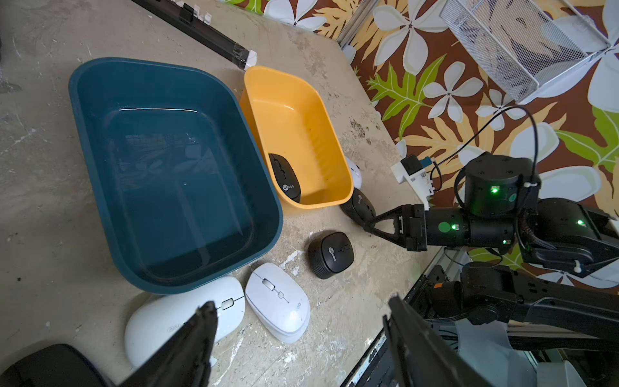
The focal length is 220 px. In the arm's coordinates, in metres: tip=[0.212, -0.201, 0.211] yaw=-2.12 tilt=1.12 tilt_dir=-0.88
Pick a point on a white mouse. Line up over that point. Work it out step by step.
White mouse: pixel (278, 300)
Going straight down, the gripper lands at: (206, 325)
Offset right in the picture ≈ 0.071 m
Offset up in the picture ≈ 0.025 m
Picture right, in the arm's axes = (cos(yaw), sin(yaw)) = (cos(-2.12), sin(-2.12)) = (-0.522, -0.853)
Picture up, in the arm's axes = (-sin(yaw), cos(yaw)) = (0.853, -0.522)
Move = offset right · picture right + offset up · picture up = 0.071 · (-0.522, -0.853) + 0.025 · (0.853, -0.522) = (-0.016, -0.074) m
Goal = tip + move = (0.212, -0.201) + (-0.016, -0.074) = (0.196, -0.275) m
Length of the move = √((-0.016)² + (-0.074)²) = 0.076 m
Lined up already (within 0.02 m)? 0.076 ≥ 0.02, so no
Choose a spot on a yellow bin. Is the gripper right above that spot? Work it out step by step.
Yellow bin: pixel (282, 106)
Going straight down, the gripper lands at: (206, 325)
Offset right in the picture ≈ 0.060 m
Offset up in the picture ≈ 0.359 m
Picture right, in the arm's axes = (cos(yaw), sin(yaw)) = (cos(-2.12), sin(-2.12)) = (-0.522, -0.853)
Picture up, in the arm's axes = (-sin(yaw), cos(yaw)) = (0.853, -0.522)
Move = offset right · picture right + offset up · picture up = 0.060 · (-0.522, -0.853) + 0.359 · (0.853, -0.522) = (0.275, -0.239) m
Goal = tip + move = (0.212, -0.201) + (0.275, -0.239) = (0.487, -0.440) m
Length of the move = √(0.275² + (-0.239)²) = 0.364 m
Lined up (within 0.02 m)? 0.364 ≥ 0.02, so no
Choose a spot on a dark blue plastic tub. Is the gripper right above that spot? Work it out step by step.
Dark blue plastic tub: pixel (188, 203)
Going straight down, the gripper lands at: (206, 325)
Offset right in the picture ≈ -0.052 m
Offset up in the picture ≈ 0.124 m
Picture right, in the arm's axes = (cos(yaw), sin(yaw)) = (cos(-2.12), sin(-2.12)) = (-0.522, -0.853)
Picture up, in the arm's axes = (-sin(yaw), cos(yaw)) = (0.853, -0.522)
Move = offset right · picture right + offset up · picture up = -0.052 · (-0.522, -0.853) + 0.124 · (0.853, -0.522) = (0.133, -0.020) m
Goal = tip + move = (0.212, -0.201) + (0.133, -0.020) = (0.345, -0.221) m
Length of the move = √(0.133² + (-0.020)²) = 0.134 m
Lined up (within 0.02 m)? 0.134 ≥ 0.02, so no
